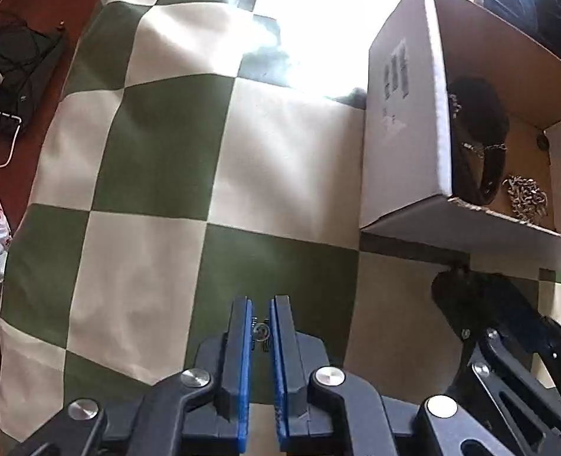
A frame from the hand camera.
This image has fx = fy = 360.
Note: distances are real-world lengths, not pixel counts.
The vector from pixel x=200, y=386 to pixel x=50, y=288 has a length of 5.9 inches.
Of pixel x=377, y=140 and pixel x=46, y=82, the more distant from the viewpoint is pixel x=46, y=82.
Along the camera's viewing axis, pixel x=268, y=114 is 7.1 inches out.
